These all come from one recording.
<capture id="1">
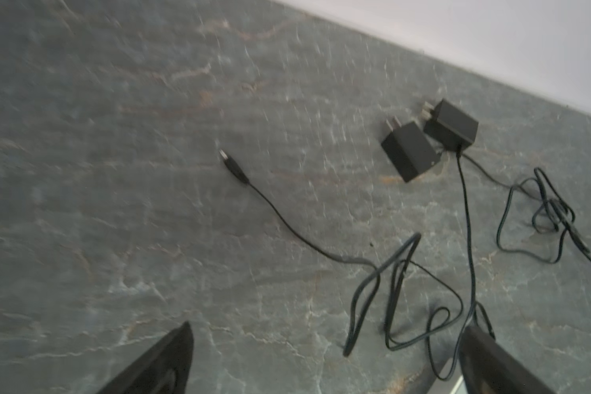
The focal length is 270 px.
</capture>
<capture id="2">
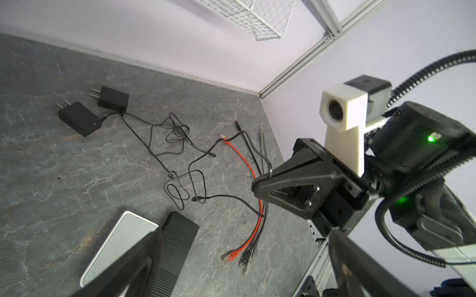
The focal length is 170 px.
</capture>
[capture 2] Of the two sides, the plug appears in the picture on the left.
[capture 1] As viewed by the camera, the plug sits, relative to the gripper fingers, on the right.
